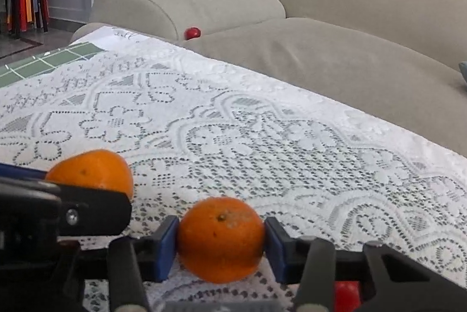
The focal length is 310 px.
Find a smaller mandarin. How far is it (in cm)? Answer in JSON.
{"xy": [221, 238], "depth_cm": 11.9}
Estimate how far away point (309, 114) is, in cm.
32.9
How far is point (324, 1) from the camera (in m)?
0.96
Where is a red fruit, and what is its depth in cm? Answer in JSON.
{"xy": [345, 298], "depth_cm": 11.4}
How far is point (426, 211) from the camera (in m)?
0.21
